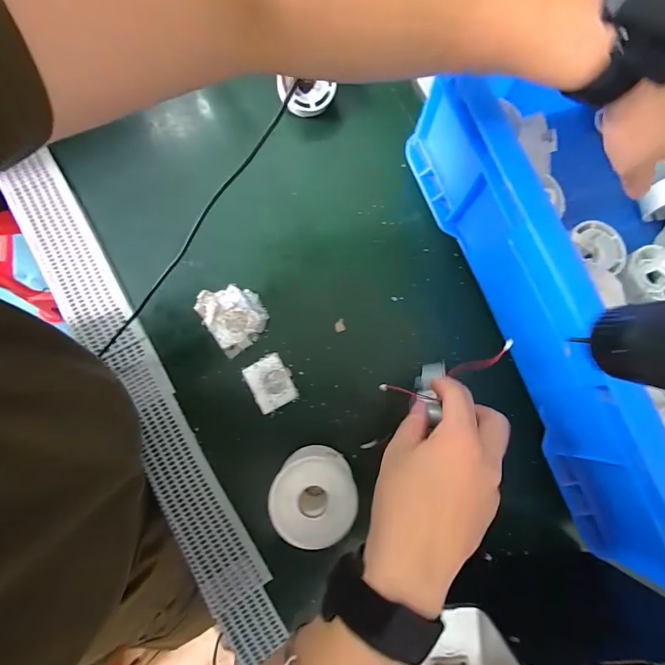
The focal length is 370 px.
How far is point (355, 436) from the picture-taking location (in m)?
0.341

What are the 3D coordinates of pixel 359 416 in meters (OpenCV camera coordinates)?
(0.025, 0.078, 0.345)

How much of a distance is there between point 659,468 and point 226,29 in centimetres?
31.5

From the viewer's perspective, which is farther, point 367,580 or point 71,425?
point 71,425

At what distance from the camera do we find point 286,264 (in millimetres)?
377

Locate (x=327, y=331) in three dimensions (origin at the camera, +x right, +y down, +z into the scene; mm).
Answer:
(-4, -1, 360)

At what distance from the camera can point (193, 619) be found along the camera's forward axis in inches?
18.83

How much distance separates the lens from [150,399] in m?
0.345

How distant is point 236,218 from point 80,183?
0.496 ft

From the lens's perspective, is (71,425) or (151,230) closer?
(71,425)

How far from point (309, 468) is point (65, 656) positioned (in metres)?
0.160

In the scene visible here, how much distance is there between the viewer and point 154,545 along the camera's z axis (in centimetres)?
36.7

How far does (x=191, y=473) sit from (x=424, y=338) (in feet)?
0.798

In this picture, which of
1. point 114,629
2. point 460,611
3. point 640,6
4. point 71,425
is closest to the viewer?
point 640,6

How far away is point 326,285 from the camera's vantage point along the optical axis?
37.2cm

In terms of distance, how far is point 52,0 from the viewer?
0.462 feet

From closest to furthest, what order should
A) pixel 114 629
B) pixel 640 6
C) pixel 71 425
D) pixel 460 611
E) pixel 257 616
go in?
1. pixel 640 6
2. pixel 71 425
3. pixel 460 611
4. pixel 257 616
5. pixel 114 629

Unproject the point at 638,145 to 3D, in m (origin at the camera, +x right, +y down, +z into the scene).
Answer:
(0.182, -0.111, 0.215)

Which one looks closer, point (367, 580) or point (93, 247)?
point (367, 580)

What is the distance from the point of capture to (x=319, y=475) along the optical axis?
27.7 cm

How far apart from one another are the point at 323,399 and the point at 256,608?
0.182m

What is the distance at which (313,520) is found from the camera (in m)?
0.272

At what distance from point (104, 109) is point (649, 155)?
0.300m
